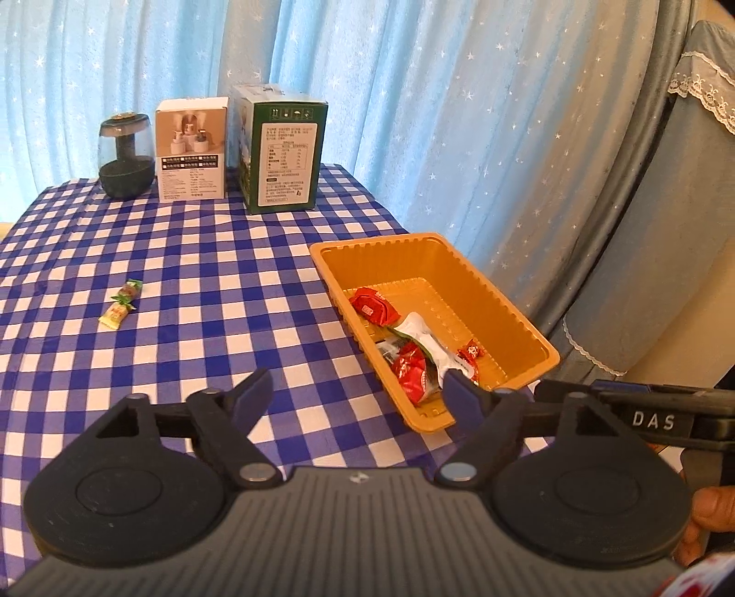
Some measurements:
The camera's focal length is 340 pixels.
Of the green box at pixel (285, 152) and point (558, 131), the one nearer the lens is the green box at pixel (285, 152).
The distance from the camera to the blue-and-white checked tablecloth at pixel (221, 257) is 47 centimeters.
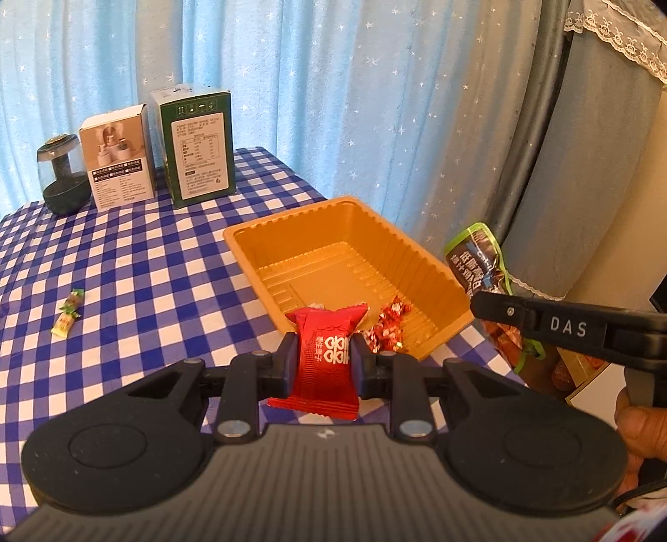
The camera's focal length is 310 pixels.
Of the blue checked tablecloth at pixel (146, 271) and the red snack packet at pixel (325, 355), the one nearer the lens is the red snack packet.
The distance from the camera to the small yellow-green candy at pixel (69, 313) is 31 centimeters.
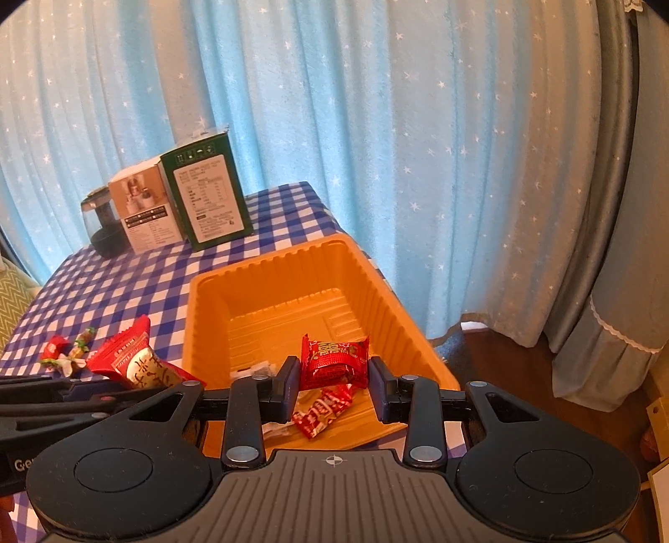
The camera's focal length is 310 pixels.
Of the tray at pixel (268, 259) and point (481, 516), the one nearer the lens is point (481, 516).
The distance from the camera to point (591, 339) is 79 centimeters.
